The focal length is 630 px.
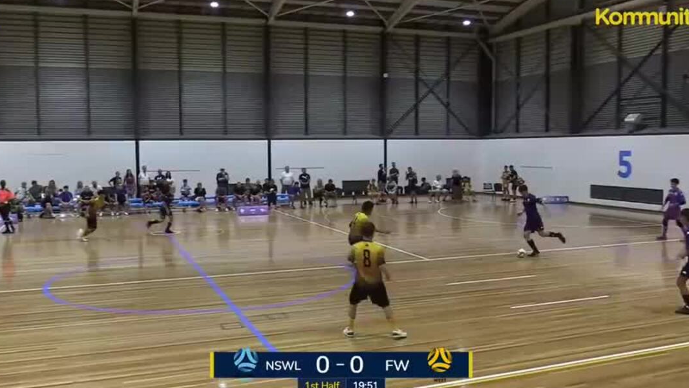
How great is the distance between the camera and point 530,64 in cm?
3185

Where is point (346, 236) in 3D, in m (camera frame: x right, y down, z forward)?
(0.06, 1.21, 17.98)

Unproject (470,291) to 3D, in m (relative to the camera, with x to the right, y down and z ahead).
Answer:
(2.18, 1.68, 10.84)

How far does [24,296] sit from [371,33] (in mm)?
24964

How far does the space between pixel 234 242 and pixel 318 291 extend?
657 centimetres

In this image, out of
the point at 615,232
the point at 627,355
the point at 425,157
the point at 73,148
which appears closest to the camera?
the point at 627,355

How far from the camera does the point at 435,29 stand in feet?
110

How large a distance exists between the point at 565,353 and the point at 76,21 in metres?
26.7

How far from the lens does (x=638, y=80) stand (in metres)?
26.1

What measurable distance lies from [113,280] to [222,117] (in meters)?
19.1

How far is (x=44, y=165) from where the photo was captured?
27.4 meters

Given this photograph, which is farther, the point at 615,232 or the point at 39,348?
the point at 615,232

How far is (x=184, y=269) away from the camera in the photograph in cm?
1293

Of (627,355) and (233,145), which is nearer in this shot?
(627,355)

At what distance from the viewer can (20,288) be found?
36.8 feet

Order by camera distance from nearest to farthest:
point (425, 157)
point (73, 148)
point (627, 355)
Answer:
1. point (627, 355)
2. point (73, 148)
3. point (425, 157)

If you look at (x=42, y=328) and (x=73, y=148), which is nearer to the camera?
(x=42, y=328)

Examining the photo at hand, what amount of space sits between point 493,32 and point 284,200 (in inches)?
597

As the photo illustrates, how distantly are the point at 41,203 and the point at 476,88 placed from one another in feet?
73.6

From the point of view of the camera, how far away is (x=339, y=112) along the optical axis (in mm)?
32244

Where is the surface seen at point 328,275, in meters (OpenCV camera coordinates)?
(-0.33, 1.60, 12.40)

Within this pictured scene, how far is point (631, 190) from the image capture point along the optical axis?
25.7 meters

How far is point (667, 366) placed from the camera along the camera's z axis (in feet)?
22.8
